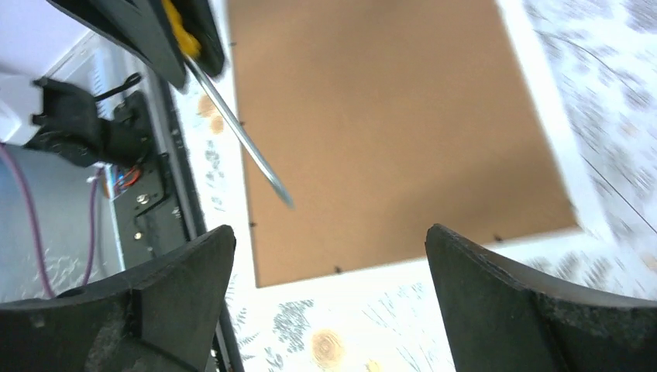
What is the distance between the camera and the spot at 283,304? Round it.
About 0.38m.
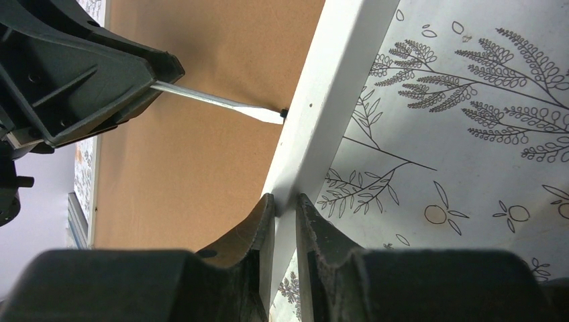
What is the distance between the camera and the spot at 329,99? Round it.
About 0.13m.
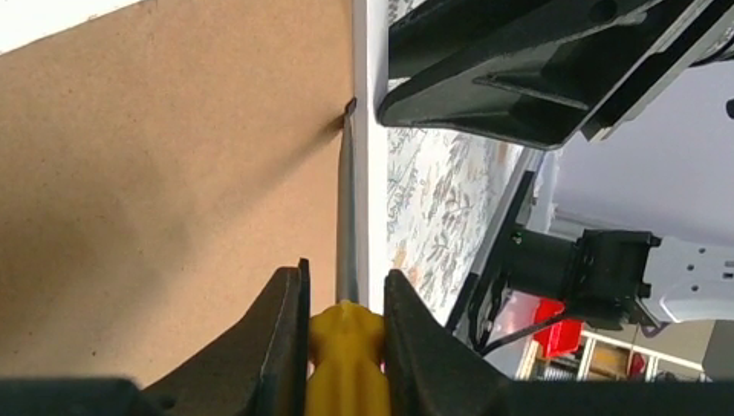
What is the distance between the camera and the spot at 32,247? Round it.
About 0.11m.
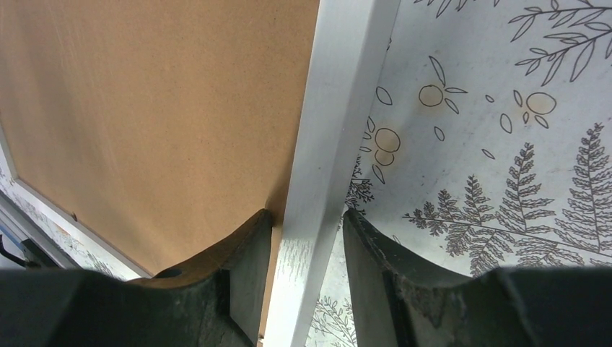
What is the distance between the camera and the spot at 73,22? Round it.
About 0.20m.
